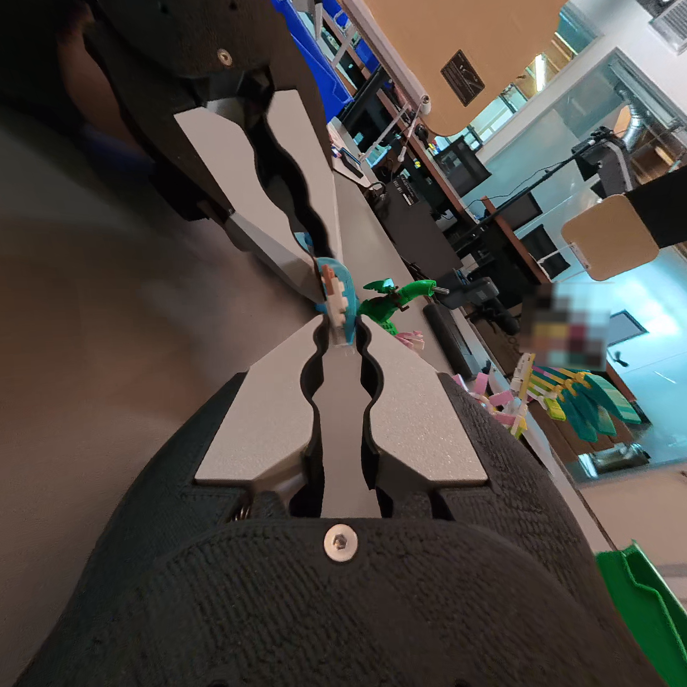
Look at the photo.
How far back from the lens is the surface at (646, 82) (meters)? Tell me briefly.
Answer: The range from the camera to the surface at (646, 82) is 2.64 m.
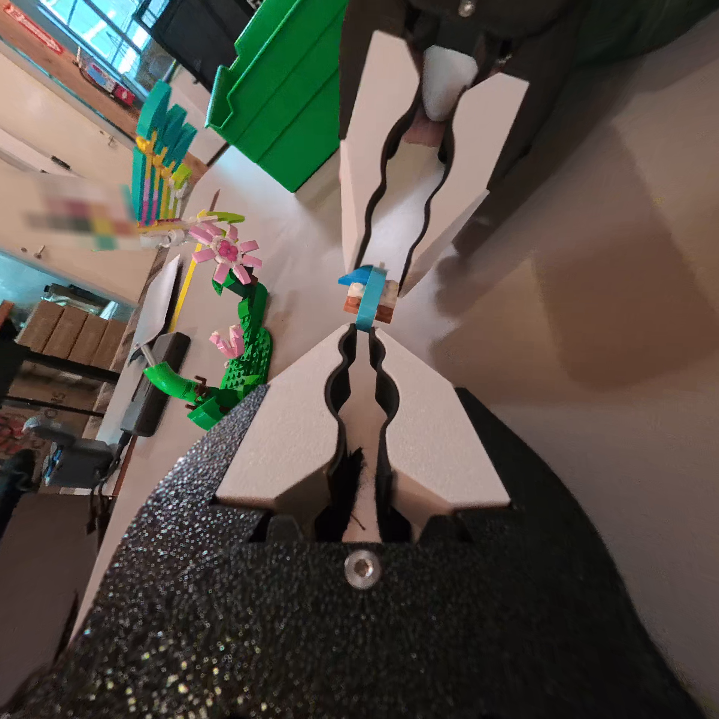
How far back from the lens is the surface at (235, 175) (meters)? Tell me briefly.
Answer: The range from the camera to the surface at (235, 175) is 0.55 m.
